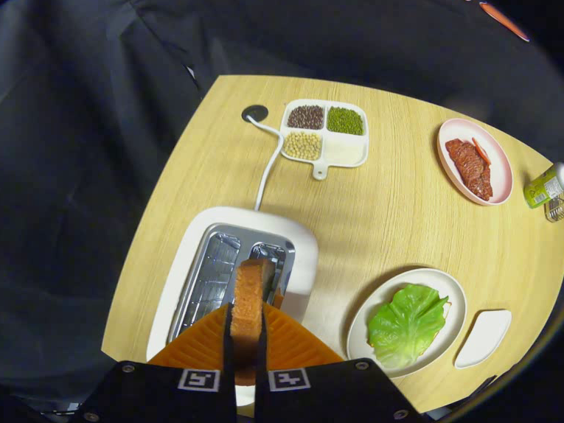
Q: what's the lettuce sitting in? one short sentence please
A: the lettuce is in a white oval dish.
Q: Give the depth of the surface at [418, 317] relative to the camera.
A: 275 millimetres
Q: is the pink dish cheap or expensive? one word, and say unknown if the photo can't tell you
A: unknown
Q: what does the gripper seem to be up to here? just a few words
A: handling bread at the toaster
